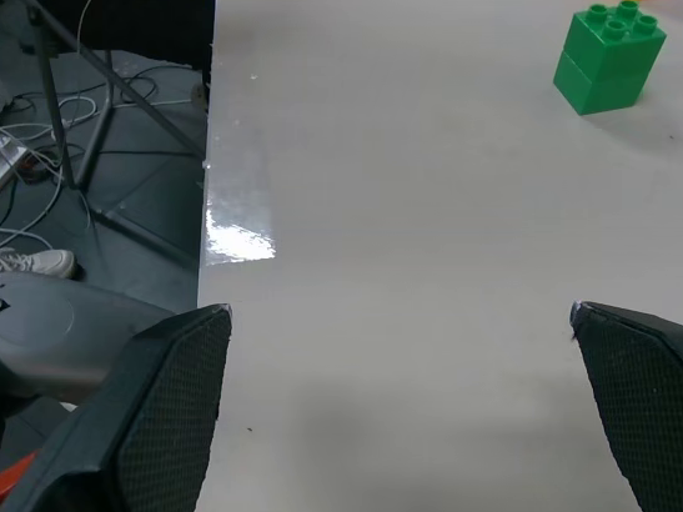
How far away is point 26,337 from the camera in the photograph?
31.2 centimetres

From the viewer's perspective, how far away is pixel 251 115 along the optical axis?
0.846 feet

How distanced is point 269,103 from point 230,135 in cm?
3.1

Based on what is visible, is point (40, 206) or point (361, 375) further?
point (40, 206)

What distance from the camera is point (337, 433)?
0.143 meters

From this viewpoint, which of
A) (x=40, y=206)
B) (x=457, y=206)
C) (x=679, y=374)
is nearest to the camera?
(x=679, y=374)

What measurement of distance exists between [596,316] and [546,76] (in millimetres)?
210

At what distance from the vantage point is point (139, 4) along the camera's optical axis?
3.090ft

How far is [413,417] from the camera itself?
0.142 metres

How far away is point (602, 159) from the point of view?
0.719ft

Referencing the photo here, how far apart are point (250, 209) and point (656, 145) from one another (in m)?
0.188

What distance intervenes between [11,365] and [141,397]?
0.303 meters

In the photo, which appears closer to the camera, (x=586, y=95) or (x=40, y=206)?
(x=586, y=95)

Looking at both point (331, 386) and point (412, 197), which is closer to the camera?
point (331, 386)

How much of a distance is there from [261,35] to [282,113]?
8.2 centimetres

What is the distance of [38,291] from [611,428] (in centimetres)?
35.2

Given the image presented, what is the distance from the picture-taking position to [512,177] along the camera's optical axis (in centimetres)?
21.5

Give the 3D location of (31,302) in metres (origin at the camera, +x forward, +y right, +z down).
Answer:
(0.324, -0.203, 0.031)

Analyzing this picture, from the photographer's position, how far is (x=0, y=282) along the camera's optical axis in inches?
12.49

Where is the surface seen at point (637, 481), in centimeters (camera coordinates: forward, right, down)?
(7.6, 4.8, 3.7)

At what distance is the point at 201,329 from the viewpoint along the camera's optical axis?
0.085 meters

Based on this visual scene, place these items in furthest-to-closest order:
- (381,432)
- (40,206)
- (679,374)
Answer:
(40,206)
(381,432)
(679,374)

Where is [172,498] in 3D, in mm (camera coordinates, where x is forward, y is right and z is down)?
(68, -24, 34)
